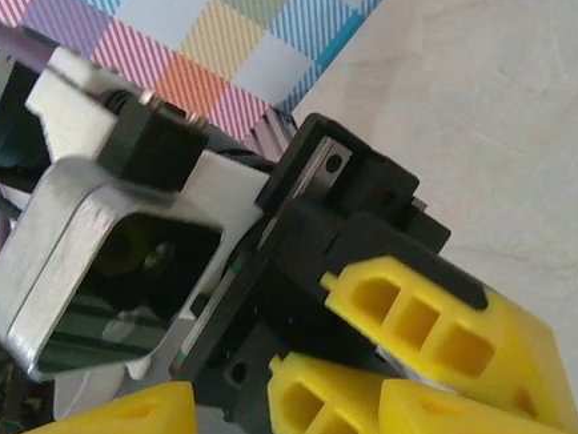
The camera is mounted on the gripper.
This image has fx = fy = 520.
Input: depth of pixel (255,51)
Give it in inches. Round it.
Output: 28 inches
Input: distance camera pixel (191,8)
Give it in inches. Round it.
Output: 25 inches
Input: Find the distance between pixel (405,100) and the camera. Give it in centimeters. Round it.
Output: 55 centimeters
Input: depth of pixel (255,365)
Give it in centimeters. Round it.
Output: 14 centimeters
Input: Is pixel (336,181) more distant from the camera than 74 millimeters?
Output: Yes
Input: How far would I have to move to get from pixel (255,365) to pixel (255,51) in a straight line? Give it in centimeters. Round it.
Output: 62 centimeters
